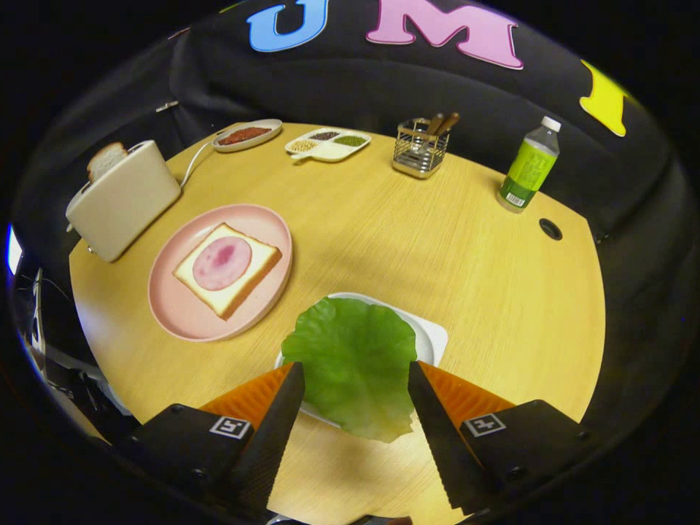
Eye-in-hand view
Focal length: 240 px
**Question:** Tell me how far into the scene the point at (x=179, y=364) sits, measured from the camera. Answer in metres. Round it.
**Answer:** 0.20 metres.

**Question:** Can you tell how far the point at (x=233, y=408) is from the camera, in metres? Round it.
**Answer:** 0.08 metres.

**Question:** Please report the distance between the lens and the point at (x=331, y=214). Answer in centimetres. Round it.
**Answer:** 33 centimetres.

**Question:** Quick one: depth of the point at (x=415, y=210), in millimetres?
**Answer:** 332 millimetres.

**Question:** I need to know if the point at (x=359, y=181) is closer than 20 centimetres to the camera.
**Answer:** No.

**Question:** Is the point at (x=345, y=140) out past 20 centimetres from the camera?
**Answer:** Yes.

